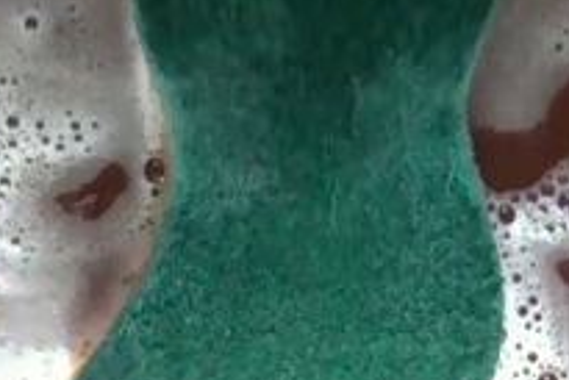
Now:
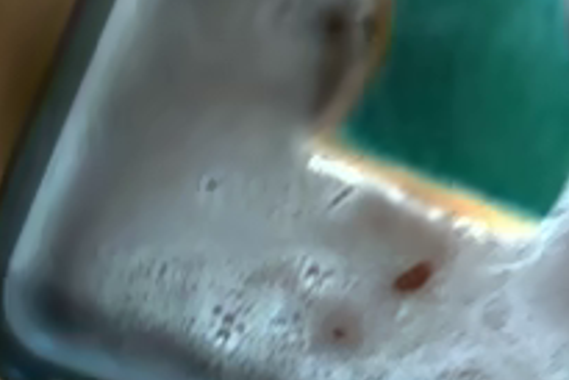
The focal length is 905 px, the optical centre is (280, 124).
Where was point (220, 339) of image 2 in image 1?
out of view
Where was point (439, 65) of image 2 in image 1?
[239, 264]
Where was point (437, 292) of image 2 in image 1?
out of view
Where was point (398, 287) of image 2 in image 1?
out of view
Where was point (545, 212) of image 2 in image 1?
out of view
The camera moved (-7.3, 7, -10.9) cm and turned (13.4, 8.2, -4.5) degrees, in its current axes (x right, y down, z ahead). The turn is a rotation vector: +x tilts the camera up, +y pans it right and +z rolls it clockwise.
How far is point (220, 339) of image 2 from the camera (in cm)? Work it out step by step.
Match in image 1: out of view, so can't triangulate
Estimated depth ~ 23.6 cm
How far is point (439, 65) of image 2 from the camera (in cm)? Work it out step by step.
Match in image 1: (239, 264)
Lens distortion: small
With the camera's turn undone = (239, 264) rotated by (-13.4, -8.2, 4.5) degrees = (79, 489)
Shift in y = 489 - 65 = 424 px
Pixels from centre = 489 - 124 = 365 px
Depth = (focal length * move down - pixels from centre * move ahead) / shift = (905 * 7 - 365 * (-10.9)) / 424 = (6335 - (-3978.5)) / 424 = 10313.5 / 424 = 24.3 cm
